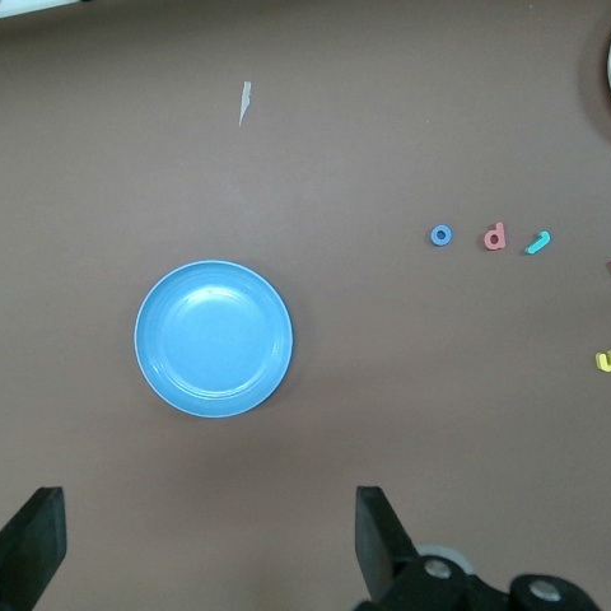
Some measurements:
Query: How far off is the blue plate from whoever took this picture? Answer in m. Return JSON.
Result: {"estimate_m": 0.630}
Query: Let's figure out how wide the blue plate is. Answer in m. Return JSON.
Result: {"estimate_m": 0.198}
